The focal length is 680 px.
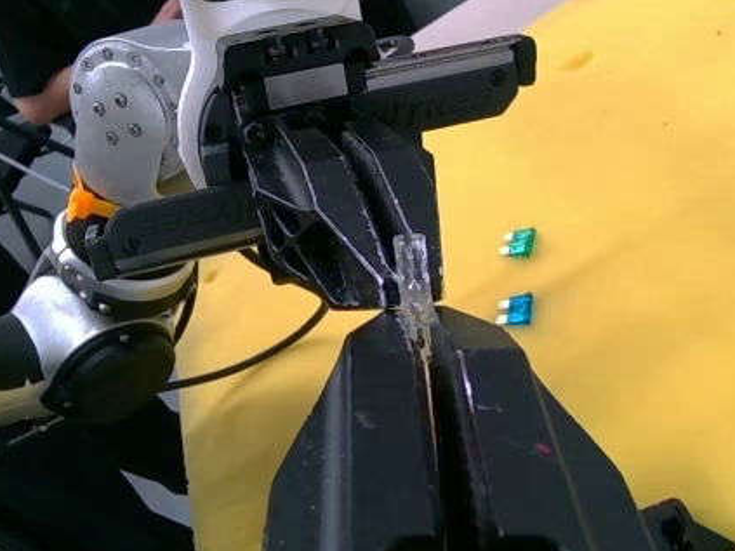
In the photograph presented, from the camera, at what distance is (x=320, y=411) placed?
7.0 cm

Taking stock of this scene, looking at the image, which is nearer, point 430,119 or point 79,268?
point 430,119

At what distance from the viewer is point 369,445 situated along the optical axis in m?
0.06

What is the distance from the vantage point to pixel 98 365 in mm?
319

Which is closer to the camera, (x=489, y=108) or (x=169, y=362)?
(x=489, y=108)

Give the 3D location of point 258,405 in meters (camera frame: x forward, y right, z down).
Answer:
(0.416, -0.066, 0.079)

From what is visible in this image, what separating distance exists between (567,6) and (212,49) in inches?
16.76

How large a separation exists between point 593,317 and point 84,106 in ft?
0.81

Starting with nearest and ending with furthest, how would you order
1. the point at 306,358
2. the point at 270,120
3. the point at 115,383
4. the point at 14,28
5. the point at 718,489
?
1. the point at 270,120
2. the point at 718,489
3. the point at 115,383
4. the point at 306,358
5. the point at 14,28

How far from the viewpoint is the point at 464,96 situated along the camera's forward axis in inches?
6.92

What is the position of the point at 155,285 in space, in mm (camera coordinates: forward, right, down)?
(323, -100, 5)

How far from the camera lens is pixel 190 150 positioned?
17.8cm

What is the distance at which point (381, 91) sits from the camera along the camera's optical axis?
166 millimetres

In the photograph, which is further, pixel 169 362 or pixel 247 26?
pixel 169 362

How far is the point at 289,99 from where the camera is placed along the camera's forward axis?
0.517 ft

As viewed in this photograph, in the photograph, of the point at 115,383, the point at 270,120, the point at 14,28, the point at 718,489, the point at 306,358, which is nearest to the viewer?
the point at 270,120

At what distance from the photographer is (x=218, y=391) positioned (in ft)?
1.44

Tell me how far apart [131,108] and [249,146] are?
0.12 metres

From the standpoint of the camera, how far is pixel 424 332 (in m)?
0.09

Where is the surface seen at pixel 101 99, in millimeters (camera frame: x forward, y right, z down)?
(256, -100, -66)

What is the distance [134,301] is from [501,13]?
1.354 feet

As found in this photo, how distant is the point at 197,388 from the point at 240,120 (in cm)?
32.3

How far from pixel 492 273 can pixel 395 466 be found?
33.4 centimetres
